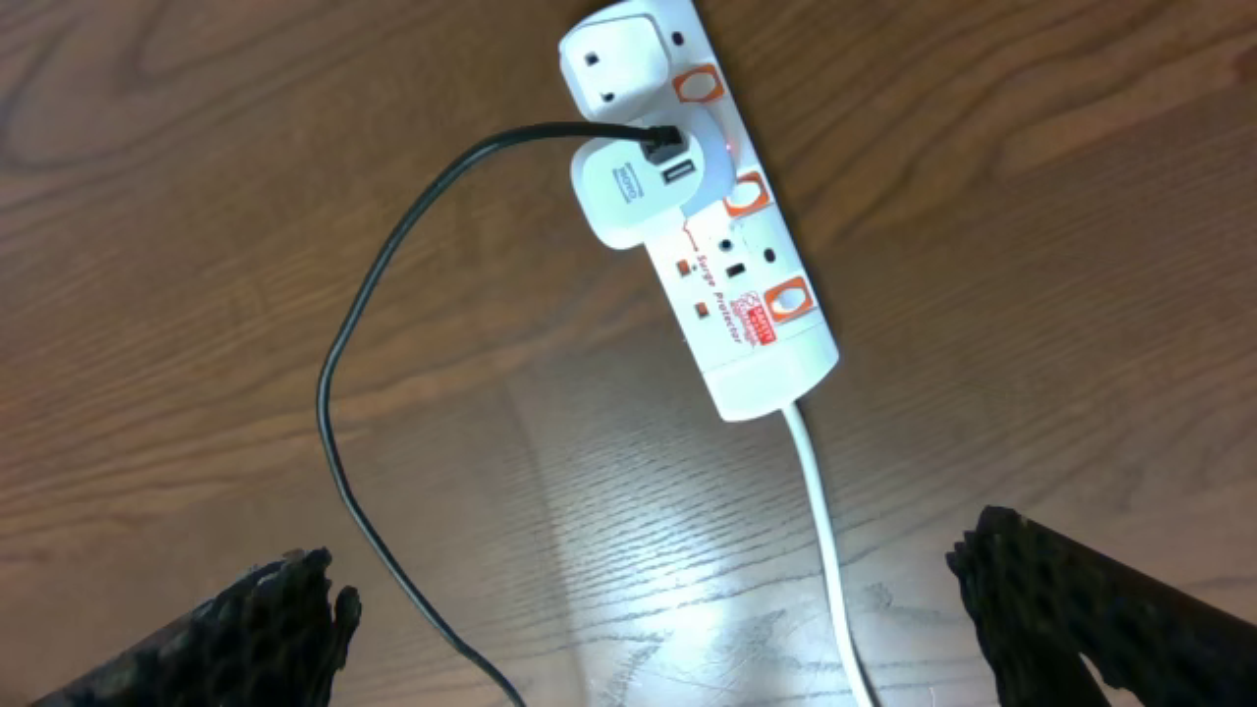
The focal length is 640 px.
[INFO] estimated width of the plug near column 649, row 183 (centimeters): 4
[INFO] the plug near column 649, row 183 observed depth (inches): 11
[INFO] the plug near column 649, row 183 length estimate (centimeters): 7
